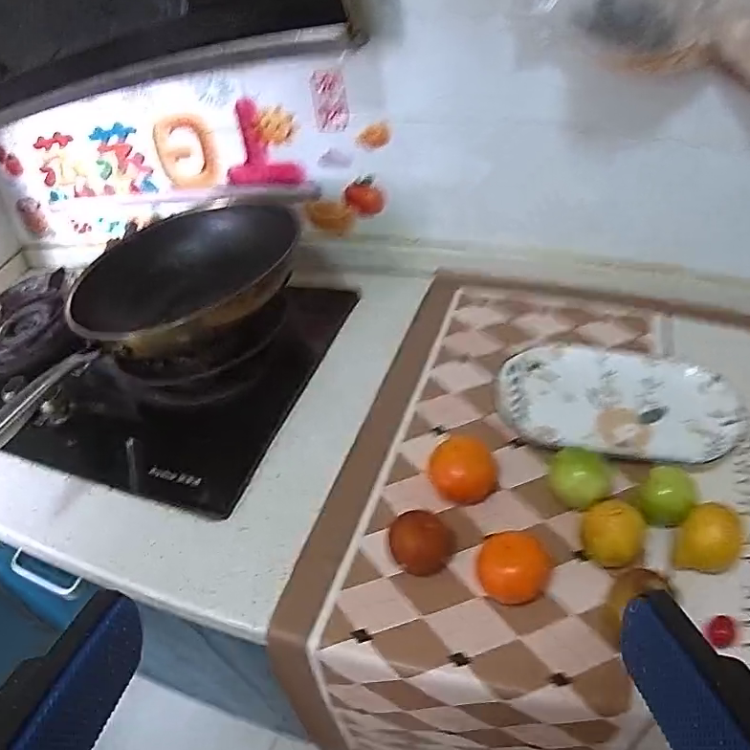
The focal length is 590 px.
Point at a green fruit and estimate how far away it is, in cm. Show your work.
Pixel: (578, 474)
Endpoints: (558, 498), (599, 456)
Span in pixels = √((599 - 558)² + (498 - 456)²) = 59 px
True span ≈ 5.3 cm
Depth = focal length × true span / span in pixels = 590 × 5.3 / 59 = 53.0 cm
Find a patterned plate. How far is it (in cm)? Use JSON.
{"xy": [621, 405], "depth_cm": 59.9}
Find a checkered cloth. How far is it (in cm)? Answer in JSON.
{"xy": [446, 676], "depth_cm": 43.1}
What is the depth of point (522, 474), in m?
0.561
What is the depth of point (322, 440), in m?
0.626
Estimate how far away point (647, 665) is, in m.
0.100
